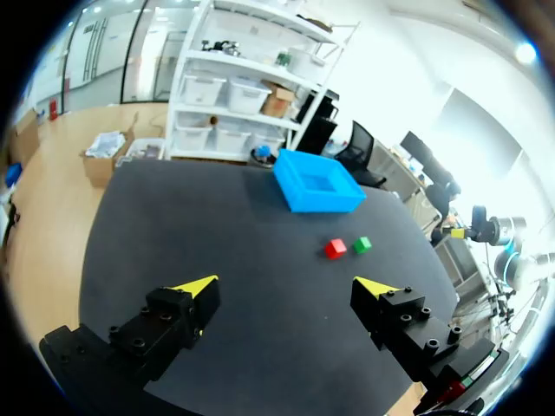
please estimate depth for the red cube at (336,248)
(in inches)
Close to 14.2 inches.
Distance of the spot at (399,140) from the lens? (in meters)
Depth: 2.736 meters.
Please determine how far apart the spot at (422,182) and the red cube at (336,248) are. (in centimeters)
That's roughly 253.4 centimeters.
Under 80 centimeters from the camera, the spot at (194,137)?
No
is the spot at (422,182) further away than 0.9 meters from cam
Yes
